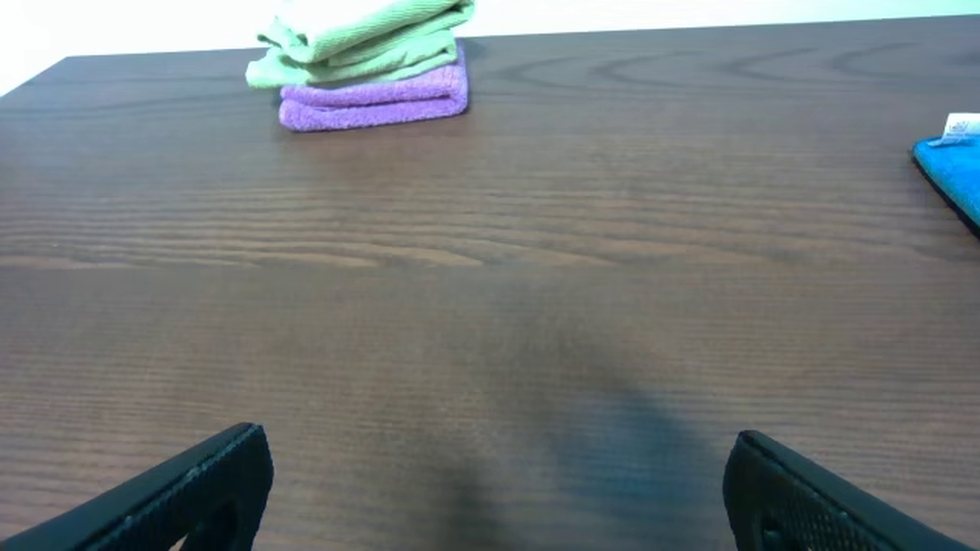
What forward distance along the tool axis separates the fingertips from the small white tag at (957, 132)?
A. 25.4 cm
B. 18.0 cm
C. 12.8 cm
A
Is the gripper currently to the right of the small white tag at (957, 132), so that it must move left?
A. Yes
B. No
B
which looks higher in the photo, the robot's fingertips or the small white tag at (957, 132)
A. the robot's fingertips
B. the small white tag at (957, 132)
B
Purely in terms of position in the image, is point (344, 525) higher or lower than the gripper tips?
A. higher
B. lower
B
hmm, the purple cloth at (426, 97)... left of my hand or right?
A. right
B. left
B
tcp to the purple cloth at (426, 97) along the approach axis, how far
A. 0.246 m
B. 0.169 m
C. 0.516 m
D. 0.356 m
D
